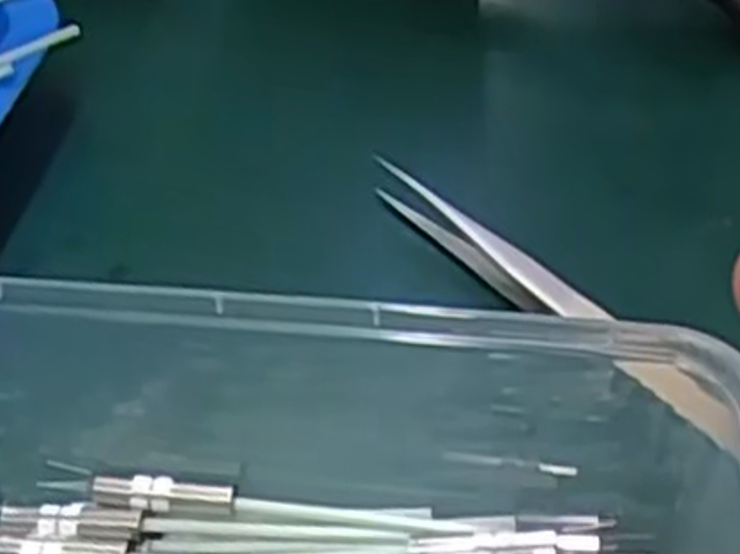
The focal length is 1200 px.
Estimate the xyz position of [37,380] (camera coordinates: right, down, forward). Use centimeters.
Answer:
(-7.3, 2.3, 26.7)

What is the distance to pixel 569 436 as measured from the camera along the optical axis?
24.9cm

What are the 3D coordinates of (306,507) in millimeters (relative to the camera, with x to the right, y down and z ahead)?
(-12, 46, 238)

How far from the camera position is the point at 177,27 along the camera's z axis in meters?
0.429

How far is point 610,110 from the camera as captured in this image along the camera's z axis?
38.3 centimetres

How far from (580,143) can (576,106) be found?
0.022 m

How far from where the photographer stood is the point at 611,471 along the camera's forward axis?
242mm

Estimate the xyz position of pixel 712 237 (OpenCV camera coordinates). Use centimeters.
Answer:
(9.4, -1.1, 32.3)

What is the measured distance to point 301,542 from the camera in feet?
0.769

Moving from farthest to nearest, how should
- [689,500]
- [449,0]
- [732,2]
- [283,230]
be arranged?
[449,0] → [732,2] → [283,230] → [689,500]

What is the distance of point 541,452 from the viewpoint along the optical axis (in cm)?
24.7

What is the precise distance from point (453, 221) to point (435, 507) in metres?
0.101

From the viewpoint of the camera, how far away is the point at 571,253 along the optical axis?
319mm

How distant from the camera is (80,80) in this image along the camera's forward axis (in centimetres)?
39.1

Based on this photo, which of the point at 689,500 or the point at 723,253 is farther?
the point at 723,253

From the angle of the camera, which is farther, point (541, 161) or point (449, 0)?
point (449, 0)

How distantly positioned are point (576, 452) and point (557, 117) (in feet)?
0.523

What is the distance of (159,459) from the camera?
0.247 metres

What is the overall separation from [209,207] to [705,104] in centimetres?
15.9

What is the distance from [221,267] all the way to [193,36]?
0.117 metres

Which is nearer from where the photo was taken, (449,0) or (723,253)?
(723,253)

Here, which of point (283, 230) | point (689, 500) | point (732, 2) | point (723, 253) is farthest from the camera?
point (732, 2)

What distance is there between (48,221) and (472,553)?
165 millimetres
